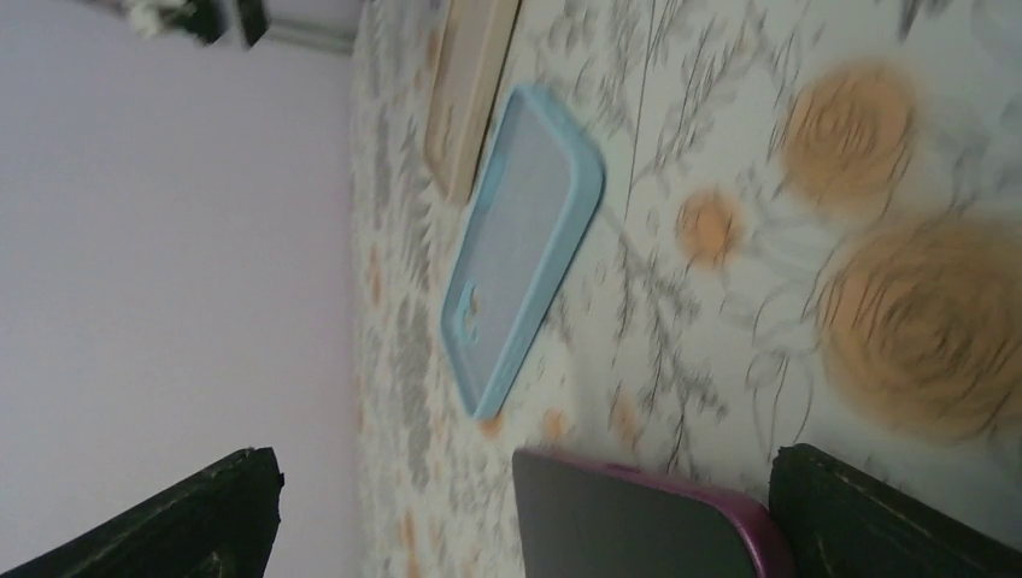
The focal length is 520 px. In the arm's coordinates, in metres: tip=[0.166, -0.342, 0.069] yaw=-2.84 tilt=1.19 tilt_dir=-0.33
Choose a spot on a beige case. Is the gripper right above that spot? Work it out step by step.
Beige case: at (456, 95)
Where the gripper would land: (760, 448)
Offset right in the image ≈ -0.188 m
Offset up in the image ≈ 0.178 m
Image right, in the arm's axes = (cos(yaw), sin(yaw)) = (cos(-2.84), sin(-2.84)) = (-0.955, -0.297)
Image up, in the arm's axes = (-sin(yaw), cos(yaw)) = (0.297, -0.955)
Move = offset right · image right + offset up · image up = -0.188 · (-0.955, -0.297) + 0.178 · (0.297, -0.955) = (0.232, -0.114) m
Goal = tip + move = (0.166, -0.342) + (0.232, -0.114) = (0.398, -0.456) m
Length of the move = √(0.232² + (-0.114)²) = 0.258 m
Lined up (within 0.02 m)? 0.258 ≥ 0.02, so no
